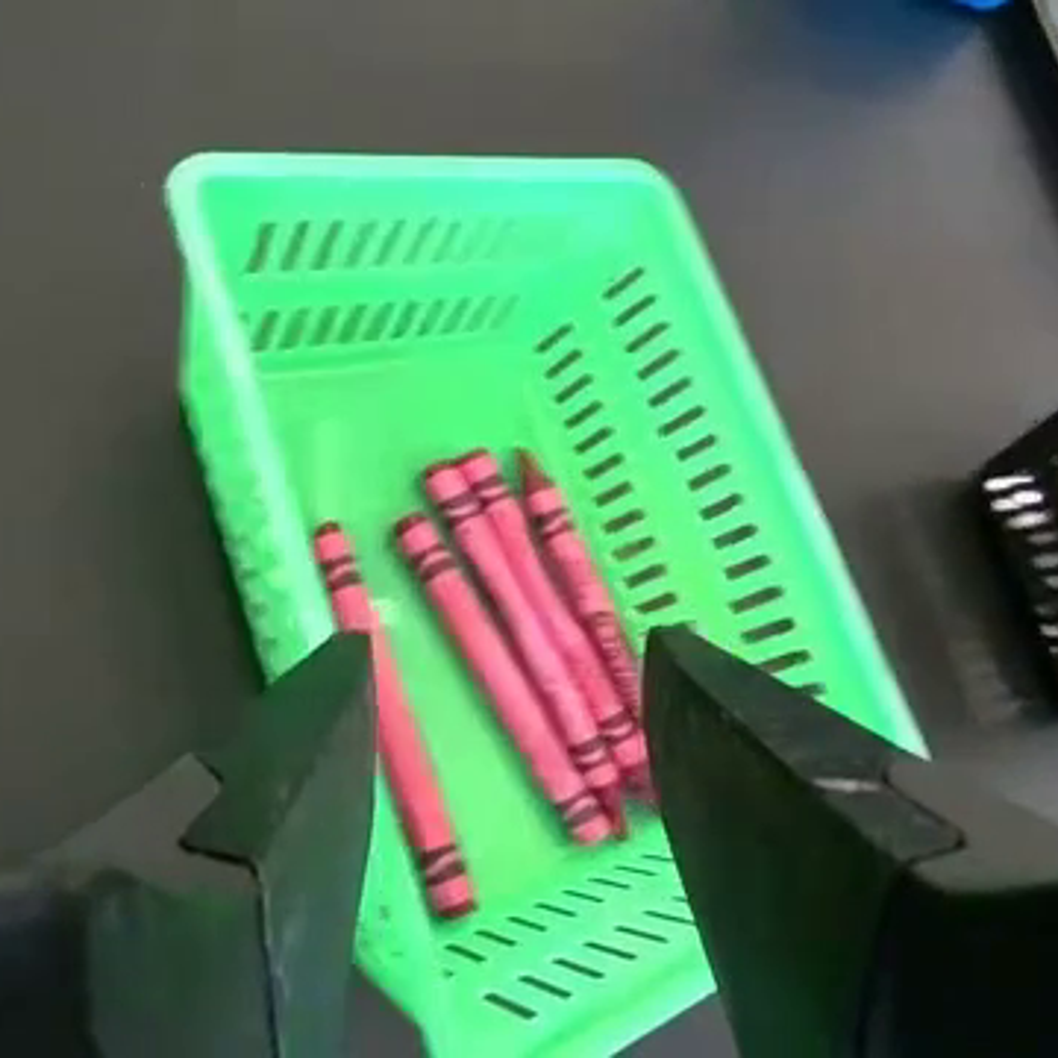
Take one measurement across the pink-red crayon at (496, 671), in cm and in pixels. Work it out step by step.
Real size ≈ 8.0 cm
Edge pixels: (406, 517), (596, 841)
Size in the image = √((596 − 406)² + (841 − 517)²) = 376 px
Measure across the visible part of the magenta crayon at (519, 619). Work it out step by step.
Real size ≈ 8.6 cm
Edge pixels: (436, 465), (622, 809)
Size in the image = √((622 − 436)² + (809 − 465)²) = 391 px
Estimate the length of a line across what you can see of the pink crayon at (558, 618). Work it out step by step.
Real size ≈ 8.4 cm
Edge pixels: (470, 453), (648, 784)
Size in the image = √((648 − 470)² + (784 − 453)²) = 376 px
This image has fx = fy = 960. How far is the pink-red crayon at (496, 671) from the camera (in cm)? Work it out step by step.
Distance from the camera = focal length × real size ÷ size in the image = 960 × 8.0 ÷ 376 = 20.4 cm
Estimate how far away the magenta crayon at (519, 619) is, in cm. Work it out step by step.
Distance from the camera = focal length × real size ÷ size in the image = 960 × 8.6 ÷ 391 = 21.1 cm
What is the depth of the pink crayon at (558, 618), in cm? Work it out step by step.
Distance from the camera = focal length × real size ÷ size in the image = 960 × 8.4 ÷ 376 = 21.4 cm
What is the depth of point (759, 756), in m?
0.077
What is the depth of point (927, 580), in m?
0.292
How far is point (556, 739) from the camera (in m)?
0.208
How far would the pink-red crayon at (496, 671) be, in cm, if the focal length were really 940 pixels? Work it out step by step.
Distance from the camera = focal length × real size ÷ size in the image = 940 × 8.0 ÷ 376 = 20.0 cm
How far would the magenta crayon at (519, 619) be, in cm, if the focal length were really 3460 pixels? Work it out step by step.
Distance from the camera = focal length × real size ÷ size in the image = 3460 × 8.6 ÷ 391 = 76.1 cm
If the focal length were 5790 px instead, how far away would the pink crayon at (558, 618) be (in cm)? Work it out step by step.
Distance from the camera = focal length × real size ÷ size in the image = 5790 × 8.4 ÷ 376 = 129.4 cm
